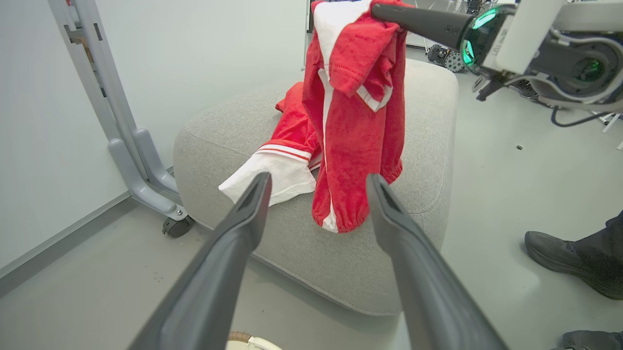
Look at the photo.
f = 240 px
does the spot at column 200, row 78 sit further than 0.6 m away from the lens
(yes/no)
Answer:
yes
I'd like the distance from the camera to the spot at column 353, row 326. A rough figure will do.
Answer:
The spot at column 353, row 326 appears at a camera distance of 0.50 m.
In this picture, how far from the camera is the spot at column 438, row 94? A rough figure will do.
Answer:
The z-distance from the camera to the spot at column 438, row 94 is 0.69 m.
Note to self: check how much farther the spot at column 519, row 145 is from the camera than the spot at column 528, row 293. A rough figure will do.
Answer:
Behind the spot at column 528, row 293, at a greater camera distance, sits the spot at column 519, row 145, by 0.68 m.
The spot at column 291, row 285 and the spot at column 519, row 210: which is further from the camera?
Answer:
Of the pair the spot at column 291, row 285 and the spot at column 519, row 210, the one farther out is the spot at column 519, row 210.
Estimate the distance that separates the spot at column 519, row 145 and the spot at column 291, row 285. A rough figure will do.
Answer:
Measured point to point, the spot at column 519, row 145 and the spot at column 291, row 285 are 1.44 m apart.
